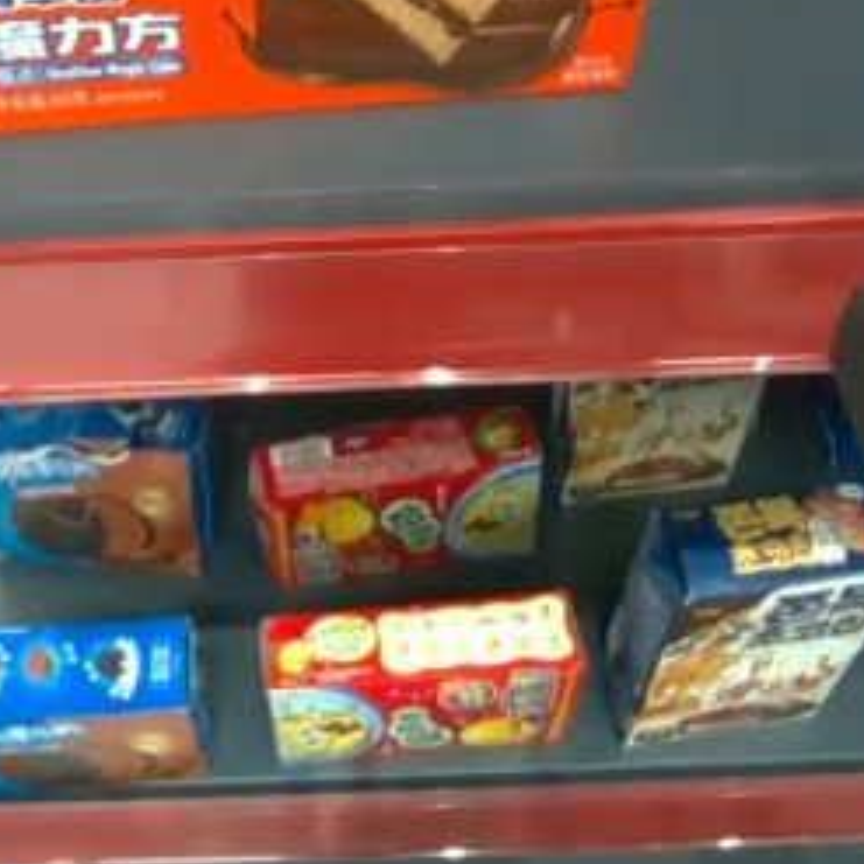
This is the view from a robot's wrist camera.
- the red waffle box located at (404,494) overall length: 14.3 centimeters
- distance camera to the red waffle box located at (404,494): 57.9 centimeters
